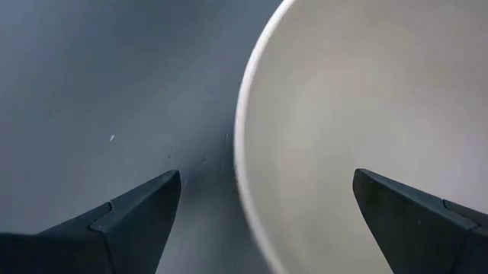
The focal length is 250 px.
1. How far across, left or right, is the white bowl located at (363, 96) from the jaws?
Right 0.069m
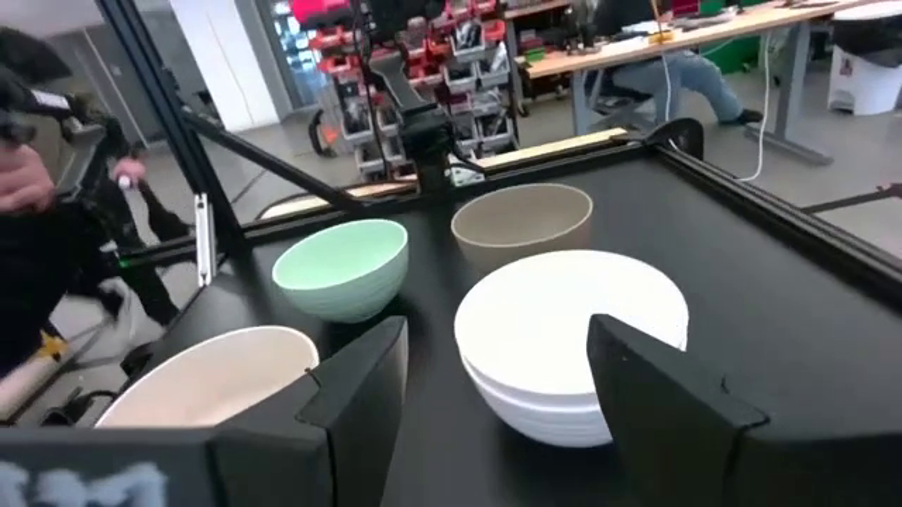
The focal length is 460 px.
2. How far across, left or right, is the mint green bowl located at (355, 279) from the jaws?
Left 0.106m
